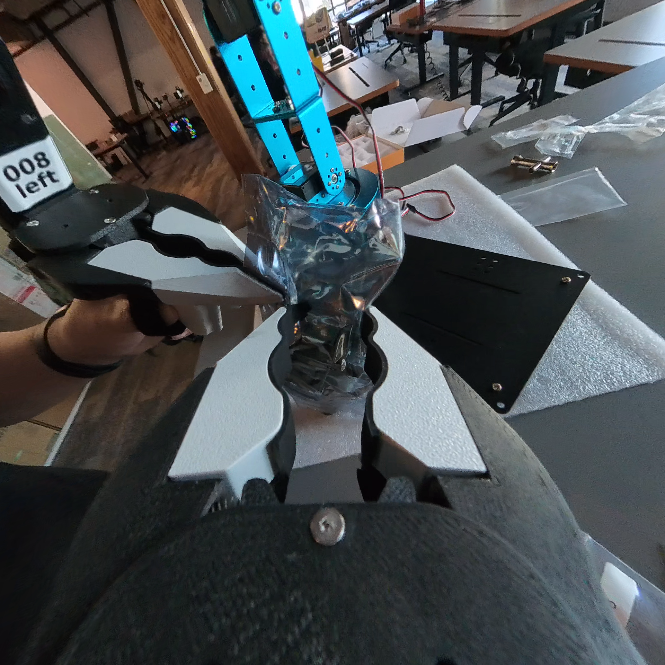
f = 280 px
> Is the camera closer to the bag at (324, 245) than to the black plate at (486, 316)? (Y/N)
Y
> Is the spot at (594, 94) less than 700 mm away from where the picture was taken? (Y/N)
Y
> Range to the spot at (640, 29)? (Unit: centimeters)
The depth is 128.9 cm.
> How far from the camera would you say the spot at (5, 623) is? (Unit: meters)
Close to 0.167 m.
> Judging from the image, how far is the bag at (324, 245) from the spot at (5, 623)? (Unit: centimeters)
~29.0 cm
